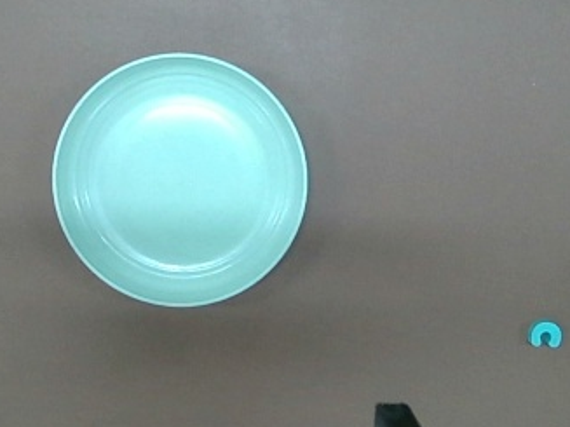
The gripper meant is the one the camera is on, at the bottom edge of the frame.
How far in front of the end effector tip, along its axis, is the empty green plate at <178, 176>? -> 14.9 inches in the pointing direction.
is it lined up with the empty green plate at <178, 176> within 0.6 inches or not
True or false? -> false
